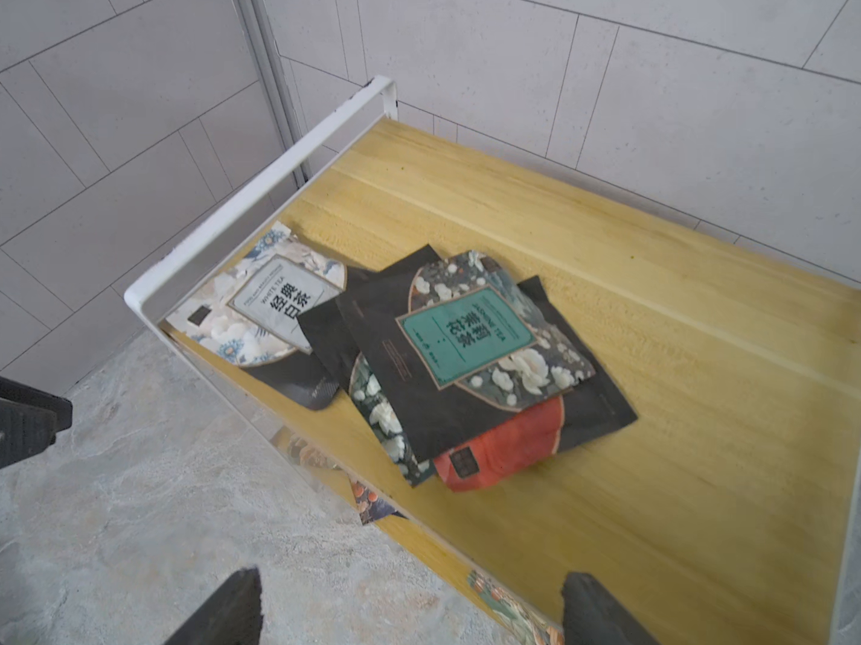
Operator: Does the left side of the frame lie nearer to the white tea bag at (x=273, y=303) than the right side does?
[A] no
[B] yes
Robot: [B] yes
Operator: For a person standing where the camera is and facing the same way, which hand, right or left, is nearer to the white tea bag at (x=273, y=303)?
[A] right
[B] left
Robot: [B] left
